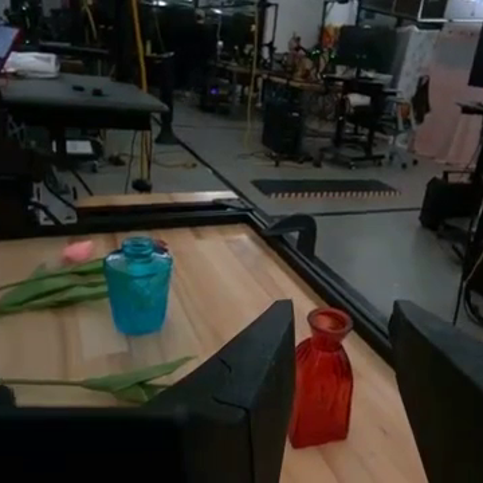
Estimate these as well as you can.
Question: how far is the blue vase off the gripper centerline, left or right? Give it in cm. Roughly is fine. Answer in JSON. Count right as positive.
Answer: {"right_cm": -18}

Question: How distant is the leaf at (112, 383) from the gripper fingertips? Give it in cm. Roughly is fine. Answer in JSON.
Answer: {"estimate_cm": 35}

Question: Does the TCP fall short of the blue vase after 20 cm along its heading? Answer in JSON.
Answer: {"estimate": true}

